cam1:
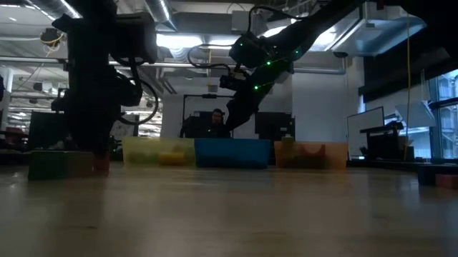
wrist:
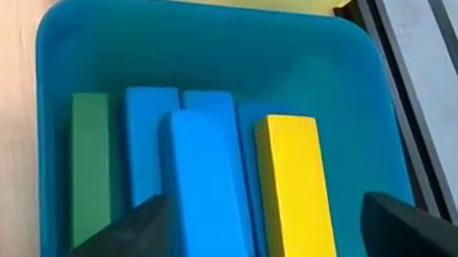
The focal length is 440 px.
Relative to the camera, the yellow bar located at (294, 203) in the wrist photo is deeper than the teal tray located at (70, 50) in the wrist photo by 32mm.
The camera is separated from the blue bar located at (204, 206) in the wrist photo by 171mm.
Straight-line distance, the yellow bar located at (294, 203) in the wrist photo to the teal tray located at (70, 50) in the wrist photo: 104mm.
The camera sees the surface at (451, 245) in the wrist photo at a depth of 75mm.
